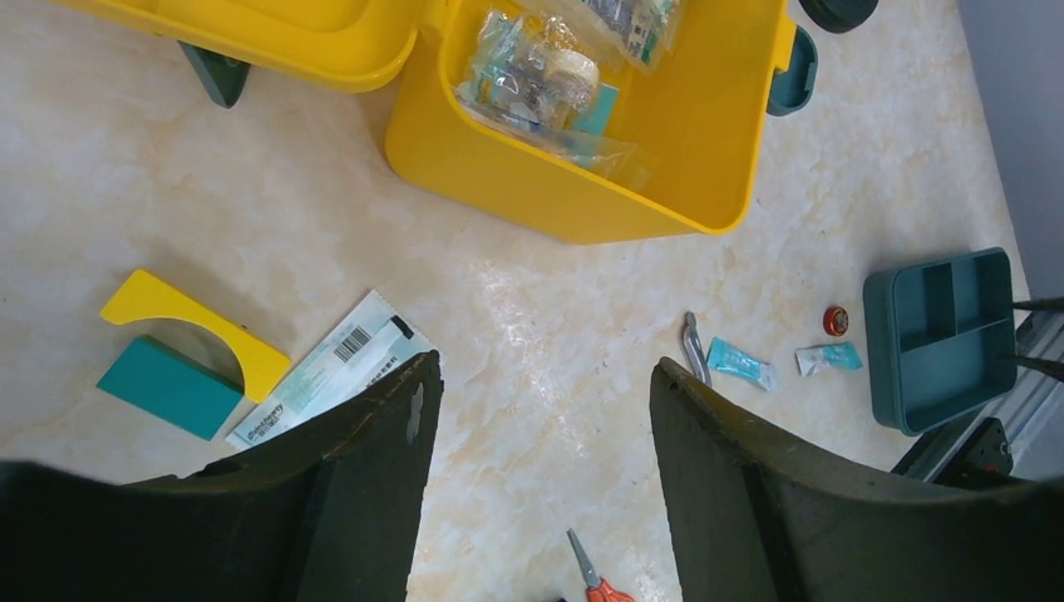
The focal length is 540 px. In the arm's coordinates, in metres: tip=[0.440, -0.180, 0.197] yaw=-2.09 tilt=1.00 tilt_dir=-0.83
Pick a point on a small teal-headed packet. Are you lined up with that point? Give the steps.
Small teal-headed packet: pixel (725, 360)
Where the gripper would land, going straight down: (405, 352)
Offset right in the image ~ 0.245 m
Offset up in the image ~ -0.009 m
Image right, in the arm's axes = (cos(yaw), sin(yaw)) = (cos(-2.09), sin(-2.09)) = (-0.496, -0.868)
Image up, in the arm's axes = (-sin(yaw), cos(yaw)) = (0.868, -0.496)
Move = offset right * image right + offset up * image up = 0.245 * (-0.496, -0.868) + (-0.009) * (0.868, -0.496) = (-0.129, -0.208) m
Target = tip + move = (0.440, -0.180) + (-0.129, -0.208) = (0.311, -0.388) m
Length of the move = sqrt((-0.129)**2 + (-0.208)**2) = 0.245 m
Lined up (within 0.02 m)? 0.245 >= 0.02, so no
